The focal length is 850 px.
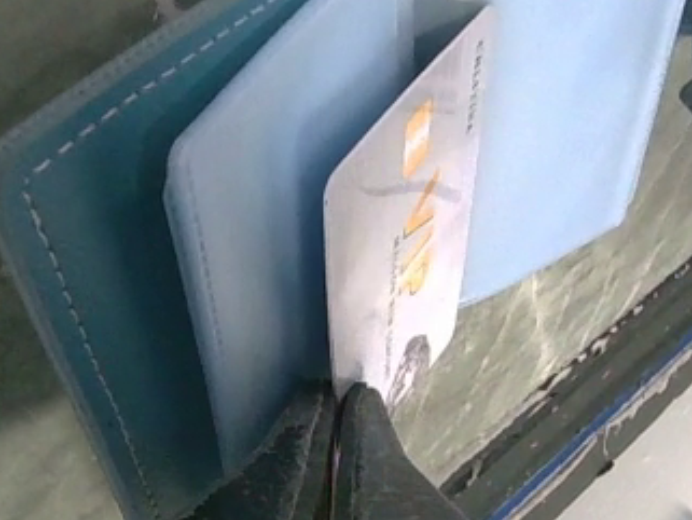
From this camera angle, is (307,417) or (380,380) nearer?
(307,417)

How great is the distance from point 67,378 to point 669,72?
17.6 cm

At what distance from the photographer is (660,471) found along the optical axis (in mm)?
489

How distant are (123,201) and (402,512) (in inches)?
1.95

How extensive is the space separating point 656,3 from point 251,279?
0.10 metres

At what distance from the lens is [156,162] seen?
10.5cm

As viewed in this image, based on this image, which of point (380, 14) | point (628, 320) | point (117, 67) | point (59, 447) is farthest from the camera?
point (628, 320)

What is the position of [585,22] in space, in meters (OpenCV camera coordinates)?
(0.042, -0.042, 0.149)

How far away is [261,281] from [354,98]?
29 millimetres

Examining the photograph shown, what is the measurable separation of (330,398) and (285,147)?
4.3 centimetres

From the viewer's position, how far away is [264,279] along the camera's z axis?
118mm

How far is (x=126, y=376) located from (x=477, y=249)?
84 millimetres

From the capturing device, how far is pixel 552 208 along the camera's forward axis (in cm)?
18.1

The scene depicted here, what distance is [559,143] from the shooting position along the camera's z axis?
0.17 meters

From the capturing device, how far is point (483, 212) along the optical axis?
168 millimetres

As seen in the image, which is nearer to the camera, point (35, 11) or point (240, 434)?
point (35, 11)

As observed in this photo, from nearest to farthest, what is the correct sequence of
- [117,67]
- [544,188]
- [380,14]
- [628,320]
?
[117,67], [380,14], [544,188], [628,320]

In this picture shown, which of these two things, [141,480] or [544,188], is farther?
[544,188]

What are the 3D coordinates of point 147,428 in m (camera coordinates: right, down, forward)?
(-0.030, 0.025, 0.127)

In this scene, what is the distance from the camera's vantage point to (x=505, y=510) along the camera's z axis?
0.31 m

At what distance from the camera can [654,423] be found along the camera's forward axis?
0.40 metres

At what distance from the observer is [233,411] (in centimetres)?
12.5

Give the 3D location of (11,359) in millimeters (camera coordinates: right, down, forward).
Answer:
(-49, 15, 125)
